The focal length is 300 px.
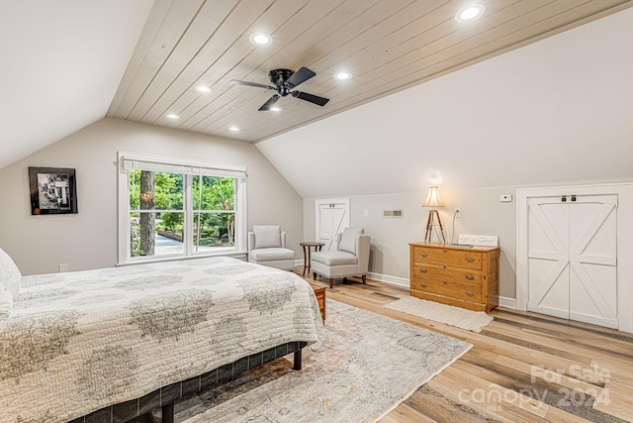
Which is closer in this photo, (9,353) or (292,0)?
(9,353)

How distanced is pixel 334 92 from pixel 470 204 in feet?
7.99

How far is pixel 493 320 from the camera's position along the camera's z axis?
10.9 ft

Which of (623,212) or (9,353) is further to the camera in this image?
(623,212)

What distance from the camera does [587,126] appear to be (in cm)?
277

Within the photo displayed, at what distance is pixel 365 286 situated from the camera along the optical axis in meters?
4.89

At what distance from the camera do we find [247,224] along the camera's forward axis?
5848mm

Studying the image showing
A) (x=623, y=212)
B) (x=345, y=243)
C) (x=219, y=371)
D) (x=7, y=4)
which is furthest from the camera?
(x=345, y=243)

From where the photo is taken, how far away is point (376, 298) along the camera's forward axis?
4.19 m

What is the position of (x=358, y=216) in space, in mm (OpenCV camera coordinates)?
(802, 94, 5688)

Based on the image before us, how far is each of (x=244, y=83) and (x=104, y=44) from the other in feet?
3.45

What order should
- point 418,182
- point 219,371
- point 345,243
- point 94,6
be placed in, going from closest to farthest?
point 94,6
point 219,371
point 418,182
point 345,243

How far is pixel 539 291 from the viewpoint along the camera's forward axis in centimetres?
357

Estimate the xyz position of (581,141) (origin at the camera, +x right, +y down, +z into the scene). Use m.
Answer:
(2.59, -0.69, 2.92)

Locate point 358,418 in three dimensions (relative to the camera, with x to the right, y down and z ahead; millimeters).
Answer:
(249, 1225, 1768)

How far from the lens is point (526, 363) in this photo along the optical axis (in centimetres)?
239

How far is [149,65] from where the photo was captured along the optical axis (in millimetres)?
2764

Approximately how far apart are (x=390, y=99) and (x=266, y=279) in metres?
2.58

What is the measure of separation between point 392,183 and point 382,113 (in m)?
1.42

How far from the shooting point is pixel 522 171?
11.6 ft

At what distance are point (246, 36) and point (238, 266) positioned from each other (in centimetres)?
191

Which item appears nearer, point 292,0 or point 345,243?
point 292,0

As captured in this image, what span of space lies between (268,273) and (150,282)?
85 cm
